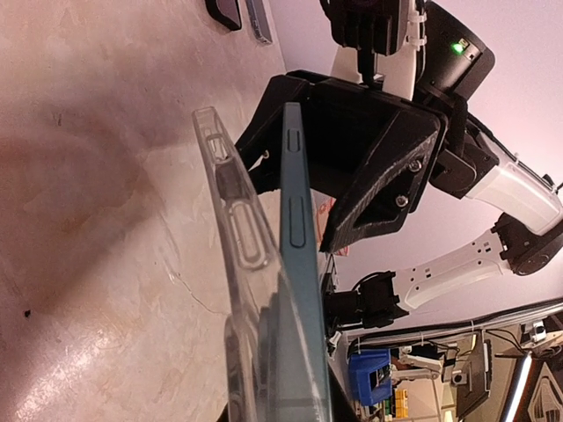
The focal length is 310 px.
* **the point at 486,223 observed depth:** 65.1 centimetres.
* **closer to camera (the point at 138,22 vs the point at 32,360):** The point at 32,360.
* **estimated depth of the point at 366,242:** 74.0 centimetres.
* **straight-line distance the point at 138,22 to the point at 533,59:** 81.0 centimetres.
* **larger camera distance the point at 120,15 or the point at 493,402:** The point at 493,402.
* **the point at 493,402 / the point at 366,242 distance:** 483.1 centimetres.
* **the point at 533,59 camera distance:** 50.6 centimetres.
